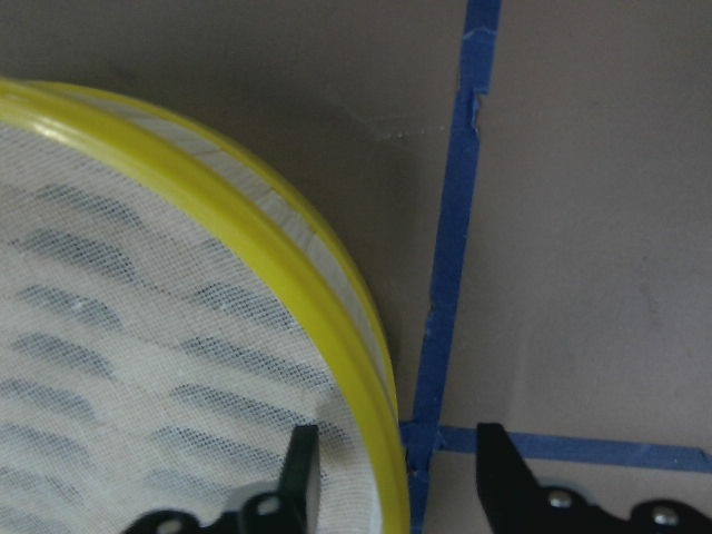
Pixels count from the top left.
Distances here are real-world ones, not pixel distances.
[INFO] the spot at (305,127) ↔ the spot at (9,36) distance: 9.4 cm
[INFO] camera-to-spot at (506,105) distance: 15.9 cm
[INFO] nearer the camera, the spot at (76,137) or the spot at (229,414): the spot at (76,137)
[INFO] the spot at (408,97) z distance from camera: 15.9 cm
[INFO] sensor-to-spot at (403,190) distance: 16.6 cm
